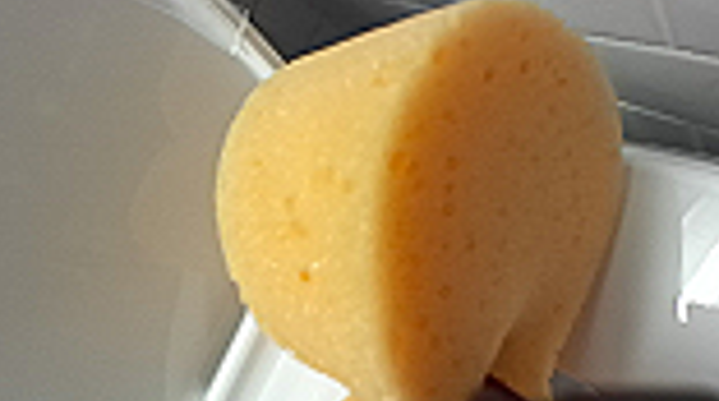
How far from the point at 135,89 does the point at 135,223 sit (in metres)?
0.07

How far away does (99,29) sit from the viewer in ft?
0.62

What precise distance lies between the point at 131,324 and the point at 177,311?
2.6cm

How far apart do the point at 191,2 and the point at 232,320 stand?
19.3cm

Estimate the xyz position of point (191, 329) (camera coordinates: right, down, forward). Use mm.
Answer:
(-110, 84, 261)

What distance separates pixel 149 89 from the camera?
207mm

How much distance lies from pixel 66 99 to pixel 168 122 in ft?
0.15

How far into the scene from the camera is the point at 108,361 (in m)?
0.24

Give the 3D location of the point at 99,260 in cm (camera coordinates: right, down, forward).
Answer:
(-14.5, 3.3, 22.3)

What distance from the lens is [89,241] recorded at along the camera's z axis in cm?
21.7

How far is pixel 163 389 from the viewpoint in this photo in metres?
0.27

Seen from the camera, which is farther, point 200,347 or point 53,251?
point 200,347

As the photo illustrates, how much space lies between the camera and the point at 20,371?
22.1 centimetres

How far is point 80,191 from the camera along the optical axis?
0.680ft

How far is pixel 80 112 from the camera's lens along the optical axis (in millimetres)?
196

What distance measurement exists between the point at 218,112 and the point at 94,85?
0.06 meters

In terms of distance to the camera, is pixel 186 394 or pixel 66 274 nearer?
pixel 66 274

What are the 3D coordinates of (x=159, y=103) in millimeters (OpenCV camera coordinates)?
(-105, -51, 211)

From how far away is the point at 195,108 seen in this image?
22.0 centimetres
